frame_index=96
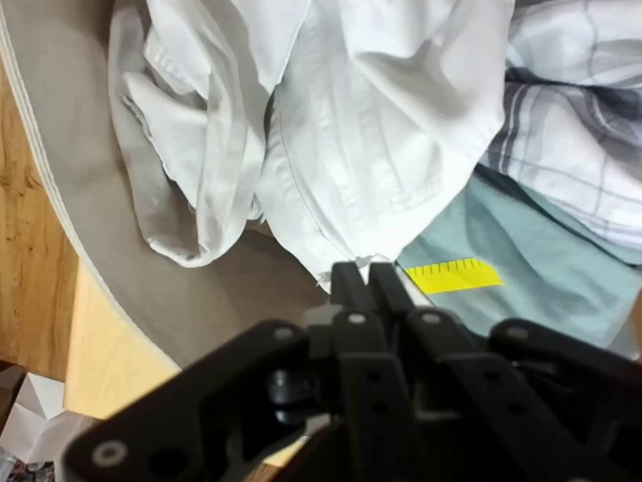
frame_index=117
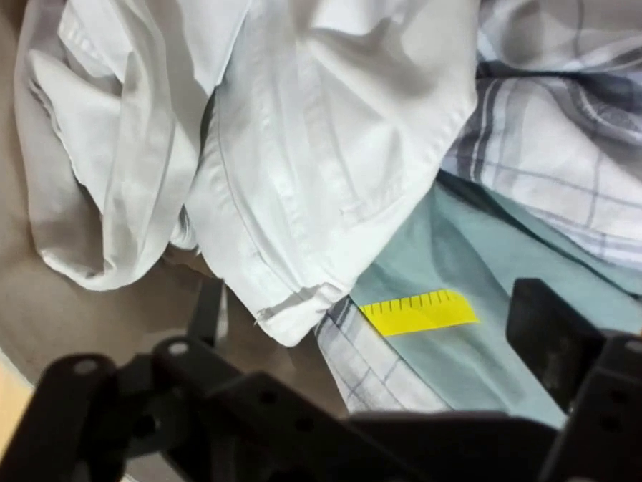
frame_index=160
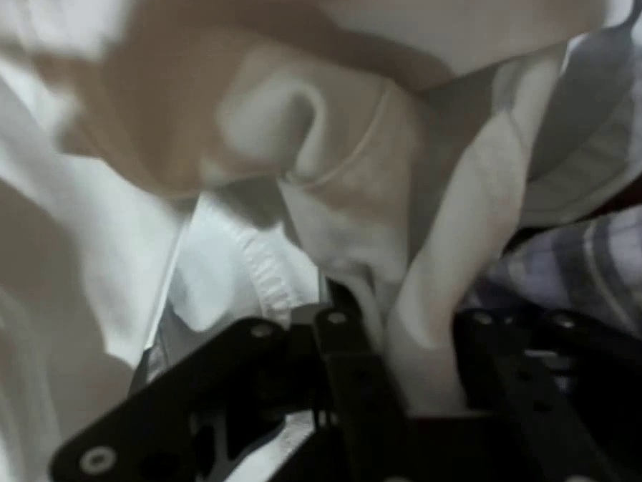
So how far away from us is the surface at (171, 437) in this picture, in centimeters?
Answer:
About 8.7 cm.
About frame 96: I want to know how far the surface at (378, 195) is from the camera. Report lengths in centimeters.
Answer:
About 31.4 cm.
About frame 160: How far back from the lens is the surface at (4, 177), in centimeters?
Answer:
About 12.8 cm.
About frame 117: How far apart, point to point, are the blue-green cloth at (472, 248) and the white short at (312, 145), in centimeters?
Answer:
About 9.1 cm.
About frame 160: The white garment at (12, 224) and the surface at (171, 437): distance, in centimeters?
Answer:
About 7.9 cm.
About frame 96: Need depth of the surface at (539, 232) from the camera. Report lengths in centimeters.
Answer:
About 29.8 cm.
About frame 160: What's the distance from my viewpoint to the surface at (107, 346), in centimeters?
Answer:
About 14.5 cm.
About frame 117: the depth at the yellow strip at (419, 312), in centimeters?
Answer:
About 27.5 cm.
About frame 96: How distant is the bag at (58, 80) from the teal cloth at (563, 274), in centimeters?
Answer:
About 28.7 cm.
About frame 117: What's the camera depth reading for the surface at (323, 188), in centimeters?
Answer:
About 25.4 cm.
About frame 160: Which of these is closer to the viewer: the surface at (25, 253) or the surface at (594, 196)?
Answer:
The surface at (25, 253).
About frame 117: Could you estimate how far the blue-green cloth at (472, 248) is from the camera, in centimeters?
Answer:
About 25.5 cm.
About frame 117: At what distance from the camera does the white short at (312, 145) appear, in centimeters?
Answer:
About 25.5 cm.
